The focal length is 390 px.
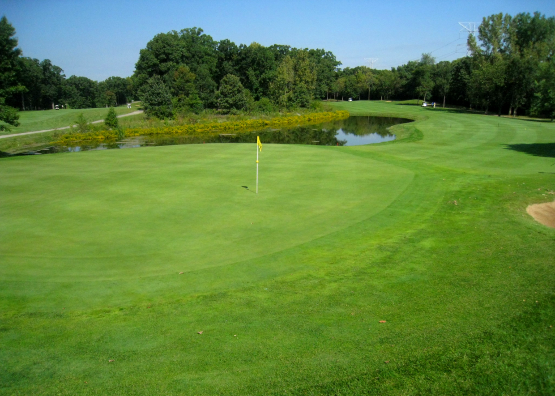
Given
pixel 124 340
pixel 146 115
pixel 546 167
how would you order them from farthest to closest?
pixel 146 115
pixel 546 167
pixel 124 340

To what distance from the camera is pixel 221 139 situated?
4844cm

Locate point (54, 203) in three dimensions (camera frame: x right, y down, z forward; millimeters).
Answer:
(-9247, 211, 16281)

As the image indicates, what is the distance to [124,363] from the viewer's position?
6777 millimetres

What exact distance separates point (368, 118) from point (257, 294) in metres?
69.5

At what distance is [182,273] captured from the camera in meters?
10.3

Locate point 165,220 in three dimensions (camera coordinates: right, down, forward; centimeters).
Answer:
(-400, 79, 1405)

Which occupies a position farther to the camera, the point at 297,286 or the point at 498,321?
the point at 297,286

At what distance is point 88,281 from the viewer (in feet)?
32.5

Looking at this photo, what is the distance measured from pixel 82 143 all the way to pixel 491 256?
151ft

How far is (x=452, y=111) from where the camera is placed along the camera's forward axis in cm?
7544

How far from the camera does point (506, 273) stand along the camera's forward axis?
986cm

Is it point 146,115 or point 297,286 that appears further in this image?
point 146,115

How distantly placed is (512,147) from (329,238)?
2618 cm

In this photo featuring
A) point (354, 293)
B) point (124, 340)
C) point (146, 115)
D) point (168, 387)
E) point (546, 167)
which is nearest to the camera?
point (168, 387)

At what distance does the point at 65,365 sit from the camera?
22.2 ft

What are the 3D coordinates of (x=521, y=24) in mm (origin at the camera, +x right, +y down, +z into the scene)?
(43067, -30712, 69312)

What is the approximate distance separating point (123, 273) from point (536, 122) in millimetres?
58196

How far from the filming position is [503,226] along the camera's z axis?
13.3 metres

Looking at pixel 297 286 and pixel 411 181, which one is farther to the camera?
pixel 411 181

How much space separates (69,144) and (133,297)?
139 feet

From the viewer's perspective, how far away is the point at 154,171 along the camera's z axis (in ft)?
72.6

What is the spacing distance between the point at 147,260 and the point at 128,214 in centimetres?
432
